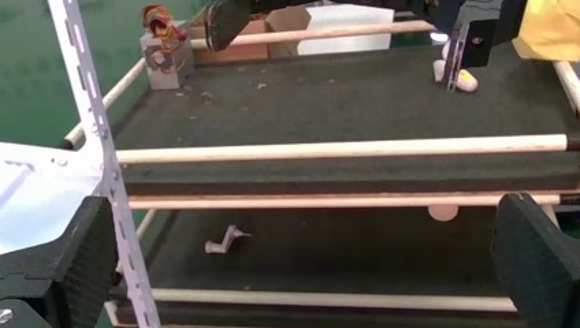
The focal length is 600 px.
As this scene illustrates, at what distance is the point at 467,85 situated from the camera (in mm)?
1365

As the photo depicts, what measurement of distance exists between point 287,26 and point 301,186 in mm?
802

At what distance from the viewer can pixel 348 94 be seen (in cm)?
135.7

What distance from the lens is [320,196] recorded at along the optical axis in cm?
108.3

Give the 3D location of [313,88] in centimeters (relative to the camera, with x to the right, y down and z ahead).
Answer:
(5.4, -17.6, 139.8)

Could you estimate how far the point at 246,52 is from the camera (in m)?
1.595

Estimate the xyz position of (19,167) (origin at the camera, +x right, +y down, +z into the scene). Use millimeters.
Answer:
(-310, 4, 670)

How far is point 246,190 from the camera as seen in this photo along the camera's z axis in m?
1.119

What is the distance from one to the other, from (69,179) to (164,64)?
87.3cm

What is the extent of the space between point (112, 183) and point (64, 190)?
0.052 m

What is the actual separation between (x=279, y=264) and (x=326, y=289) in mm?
136

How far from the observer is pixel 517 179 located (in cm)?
102.2

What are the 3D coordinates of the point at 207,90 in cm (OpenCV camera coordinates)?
(-19.8, -17.3, 141.5)

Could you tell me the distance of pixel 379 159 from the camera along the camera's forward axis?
3.559 feet

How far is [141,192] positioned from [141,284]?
1.465 feet

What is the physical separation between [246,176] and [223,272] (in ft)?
1.203

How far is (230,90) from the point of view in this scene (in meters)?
1.412

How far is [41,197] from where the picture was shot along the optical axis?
2.076 ft
